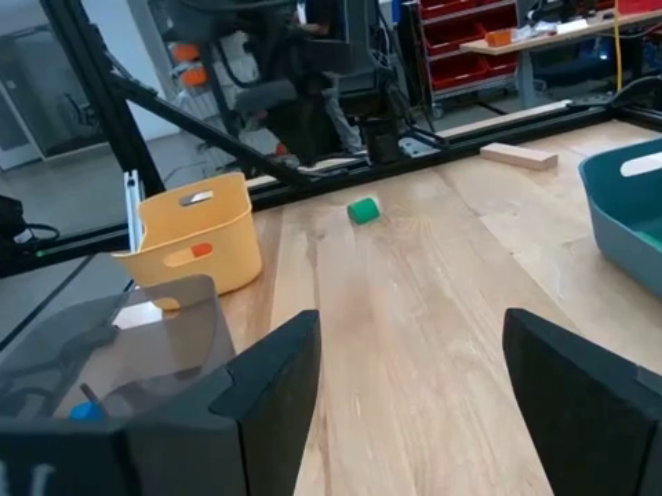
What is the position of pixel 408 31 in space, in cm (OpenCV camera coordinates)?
(68.0, -188.2, 380.6)

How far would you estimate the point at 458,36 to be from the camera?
358.7 centimetres

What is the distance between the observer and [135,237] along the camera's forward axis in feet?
1.991

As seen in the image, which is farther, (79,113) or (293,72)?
(79,113)

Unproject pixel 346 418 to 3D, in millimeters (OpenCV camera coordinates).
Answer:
(11, 111, 290)

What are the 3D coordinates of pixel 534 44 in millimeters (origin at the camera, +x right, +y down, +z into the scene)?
(1058, -1058, 2224)

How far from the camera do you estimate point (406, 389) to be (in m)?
0.297

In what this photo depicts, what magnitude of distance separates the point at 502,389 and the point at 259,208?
1.625 ft

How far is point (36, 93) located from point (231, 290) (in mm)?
5672

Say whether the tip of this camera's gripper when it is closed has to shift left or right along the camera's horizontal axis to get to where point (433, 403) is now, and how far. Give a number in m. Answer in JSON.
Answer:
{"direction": "right", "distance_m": 0.047}

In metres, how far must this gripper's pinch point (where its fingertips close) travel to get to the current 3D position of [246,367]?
0.048

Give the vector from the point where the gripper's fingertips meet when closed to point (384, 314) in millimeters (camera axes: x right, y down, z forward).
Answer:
(26, 38, 269)

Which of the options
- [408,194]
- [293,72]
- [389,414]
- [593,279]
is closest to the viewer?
[389,414]

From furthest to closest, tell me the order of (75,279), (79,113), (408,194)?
(79,113) → (75,279) → (408,194)

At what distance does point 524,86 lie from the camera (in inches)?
103.38

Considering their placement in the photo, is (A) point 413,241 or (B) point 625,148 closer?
(B) point 625,148

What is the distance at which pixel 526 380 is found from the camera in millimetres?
90

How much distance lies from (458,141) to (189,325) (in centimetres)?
51.6

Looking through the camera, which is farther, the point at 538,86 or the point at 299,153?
the point at 538,86

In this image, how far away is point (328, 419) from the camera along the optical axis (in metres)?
0.293

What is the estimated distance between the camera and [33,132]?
16.713ft

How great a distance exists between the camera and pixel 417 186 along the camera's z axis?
0.618m

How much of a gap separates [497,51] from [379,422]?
2.442 m

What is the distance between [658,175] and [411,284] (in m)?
0.241

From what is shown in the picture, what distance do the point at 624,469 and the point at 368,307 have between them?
0.334 meters

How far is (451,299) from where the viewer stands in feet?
1.215

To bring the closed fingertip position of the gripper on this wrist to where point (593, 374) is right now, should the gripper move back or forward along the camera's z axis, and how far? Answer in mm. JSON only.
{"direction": "back", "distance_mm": 41}
